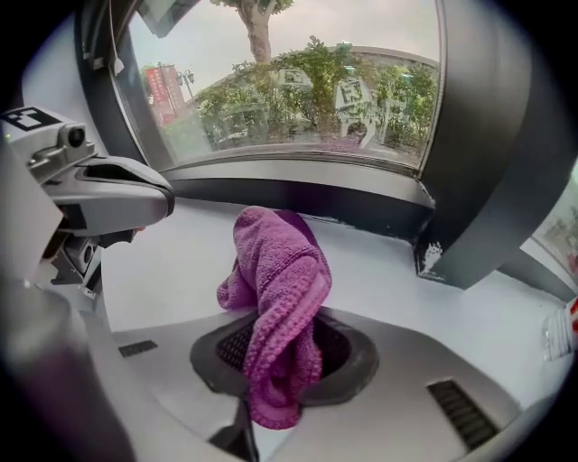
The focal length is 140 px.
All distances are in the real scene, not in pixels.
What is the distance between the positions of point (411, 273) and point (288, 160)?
0.702 feet

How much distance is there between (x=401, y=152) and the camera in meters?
0.133

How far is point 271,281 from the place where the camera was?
0.267 ft

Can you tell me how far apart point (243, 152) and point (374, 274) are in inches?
11.41

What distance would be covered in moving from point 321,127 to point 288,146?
6.2cm

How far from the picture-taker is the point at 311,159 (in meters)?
0.183

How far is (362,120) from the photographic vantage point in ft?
0.431

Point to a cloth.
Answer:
(275, 307)

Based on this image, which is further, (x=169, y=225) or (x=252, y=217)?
(x=169, y=225)

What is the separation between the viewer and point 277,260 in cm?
8.7

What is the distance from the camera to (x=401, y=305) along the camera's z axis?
9.1cm

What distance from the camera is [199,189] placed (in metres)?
0.237

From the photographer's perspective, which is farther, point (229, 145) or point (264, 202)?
point (229, 145)

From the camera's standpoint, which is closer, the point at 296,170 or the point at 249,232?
the point at 249,232

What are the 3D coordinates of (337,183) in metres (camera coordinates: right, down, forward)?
(0.049, -0.051, 0.129)

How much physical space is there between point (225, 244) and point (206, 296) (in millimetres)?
67

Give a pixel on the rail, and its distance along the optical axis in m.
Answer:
[297,194], 0.153 m

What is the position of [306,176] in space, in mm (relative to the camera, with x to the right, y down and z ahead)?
(20, -66, 147)

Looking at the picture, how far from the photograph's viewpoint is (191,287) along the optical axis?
13.4cm
